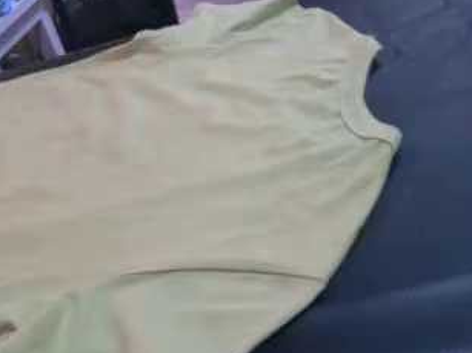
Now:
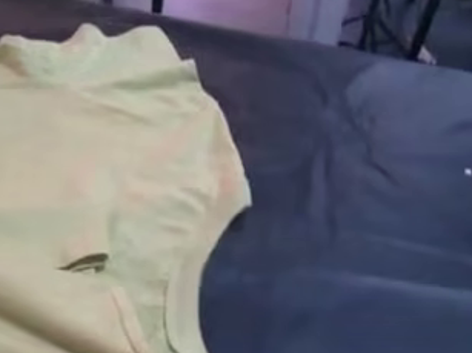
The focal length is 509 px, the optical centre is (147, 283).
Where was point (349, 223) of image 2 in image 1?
out of view
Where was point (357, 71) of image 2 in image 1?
out of view
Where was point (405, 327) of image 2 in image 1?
out of view
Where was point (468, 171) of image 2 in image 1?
out of view
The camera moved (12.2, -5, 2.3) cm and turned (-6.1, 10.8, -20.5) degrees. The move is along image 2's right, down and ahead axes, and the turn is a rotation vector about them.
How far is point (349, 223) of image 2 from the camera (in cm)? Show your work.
Match in image 1: out of view, so can't triangulate
Depth ≈ 33.9 cm
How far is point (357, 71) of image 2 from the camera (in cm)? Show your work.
Match in image 1: out of view, so can't triangulate
Depth ≈ 46.7 cm
